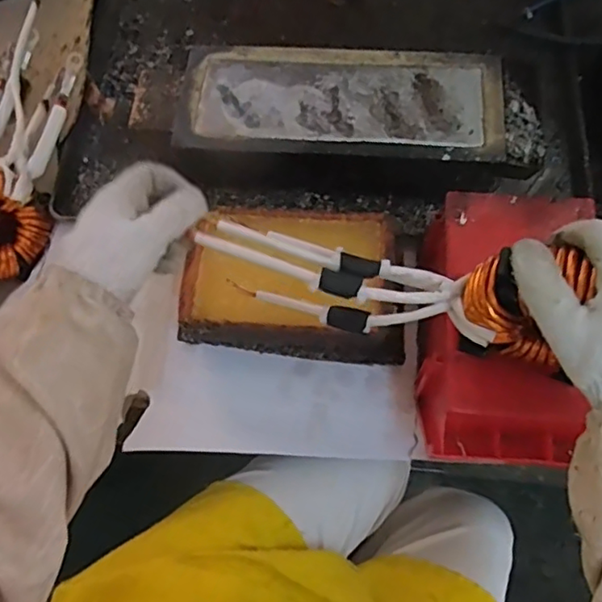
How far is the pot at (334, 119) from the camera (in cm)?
67.3
